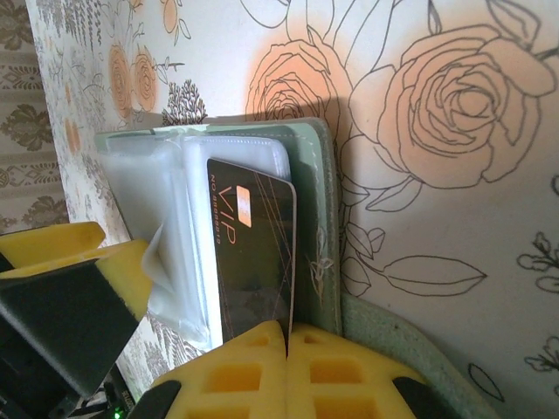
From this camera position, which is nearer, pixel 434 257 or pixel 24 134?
pixel 434 257

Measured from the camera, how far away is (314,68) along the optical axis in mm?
77

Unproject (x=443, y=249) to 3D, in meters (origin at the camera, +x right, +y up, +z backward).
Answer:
(0.029, -0.007, -0.062)

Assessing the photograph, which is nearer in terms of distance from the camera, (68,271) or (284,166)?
(284,166)

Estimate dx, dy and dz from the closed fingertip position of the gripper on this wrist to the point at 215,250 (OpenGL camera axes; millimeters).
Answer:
(-25, 21, -28)

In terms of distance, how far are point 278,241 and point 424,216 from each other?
38 mm

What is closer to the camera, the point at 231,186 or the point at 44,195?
the point at 231,186

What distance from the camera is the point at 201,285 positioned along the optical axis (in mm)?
146

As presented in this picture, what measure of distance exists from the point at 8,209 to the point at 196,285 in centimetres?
53.8

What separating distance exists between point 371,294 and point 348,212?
0.063ft

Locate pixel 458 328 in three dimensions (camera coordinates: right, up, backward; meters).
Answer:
(0.033, -0.022, -0.063)

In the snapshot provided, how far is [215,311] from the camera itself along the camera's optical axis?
14.2 cm

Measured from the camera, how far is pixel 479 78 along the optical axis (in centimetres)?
5.2

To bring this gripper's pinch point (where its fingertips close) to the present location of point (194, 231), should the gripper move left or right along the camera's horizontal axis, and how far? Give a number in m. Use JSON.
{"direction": "left", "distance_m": 0.037}

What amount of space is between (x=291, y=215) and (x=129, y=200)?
5.32 inches

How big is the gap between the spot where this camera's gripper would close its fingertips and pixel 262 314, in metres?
0.013

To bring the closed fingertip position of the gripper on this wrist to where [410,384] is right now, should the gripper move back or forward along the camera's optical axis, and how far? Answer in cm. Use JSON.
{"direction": "back", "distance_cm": 3.3}

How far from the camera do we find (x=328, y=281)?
0.084 m

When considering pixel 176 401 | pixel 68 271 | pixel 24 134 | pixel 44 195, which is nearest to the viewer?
pixel 176 401

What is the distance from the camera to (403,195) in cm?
6.6

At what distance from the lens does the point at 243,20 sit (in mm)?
94

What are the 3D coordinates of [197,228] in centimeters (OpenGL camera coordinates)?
(-3.3, -0.8, -13.5)

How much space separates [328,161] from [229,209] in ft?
0.140

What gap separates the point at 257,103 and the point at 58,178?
22.88 inches

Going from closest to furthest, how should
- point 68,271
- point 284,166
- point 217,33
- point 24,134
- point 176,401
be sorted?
1. point 176,401
2. point 284,166
3. point 217,33
4. point 68,271
5. point 24,134

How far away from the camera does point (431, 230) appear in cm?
6.3

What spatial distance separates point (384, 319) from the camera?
0.246 ft
